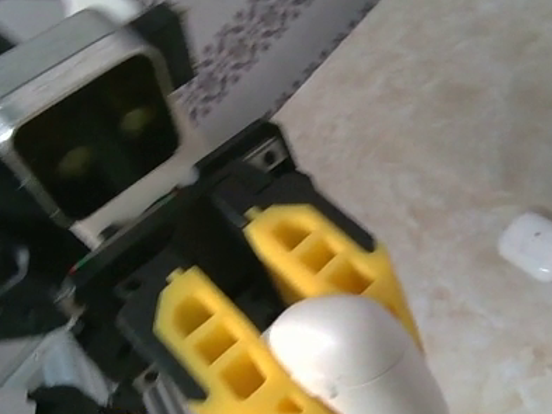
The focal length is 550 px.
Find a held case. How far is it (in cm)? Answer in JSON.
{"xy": [360, 372], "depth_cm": 12.4}
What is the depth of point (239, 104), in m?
0.778
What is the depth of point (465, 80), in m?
0.578
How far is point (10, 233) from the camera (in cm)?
22.4
